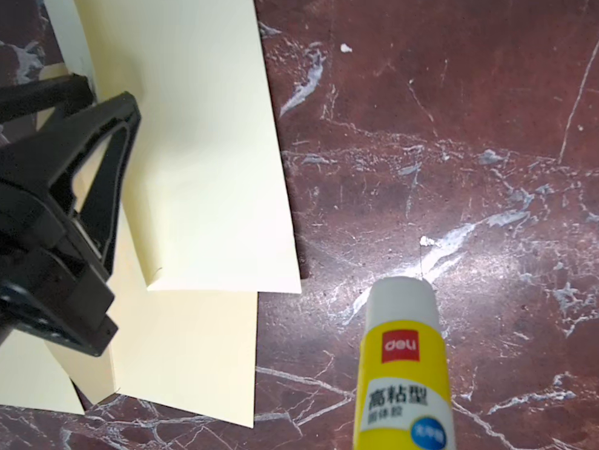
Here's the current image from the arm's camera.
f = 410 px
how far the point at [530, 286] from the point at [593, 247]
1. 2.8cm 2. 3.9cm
2. 3.9cm
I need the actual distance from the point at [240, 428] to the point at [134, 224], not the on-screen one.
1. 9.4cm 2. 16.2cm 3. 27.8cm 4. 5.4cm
2. 16.2cm
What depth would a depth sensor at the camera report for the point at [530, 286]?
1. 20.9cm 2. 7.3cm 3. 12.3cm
1. 20.9cm
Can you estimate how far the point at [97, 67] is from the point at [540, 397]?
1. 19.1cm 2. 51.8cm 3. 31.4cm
3. 31.4cm
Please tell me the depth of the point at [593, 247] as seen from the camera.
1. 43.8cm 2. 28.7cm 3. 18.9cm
3. 18.9cm
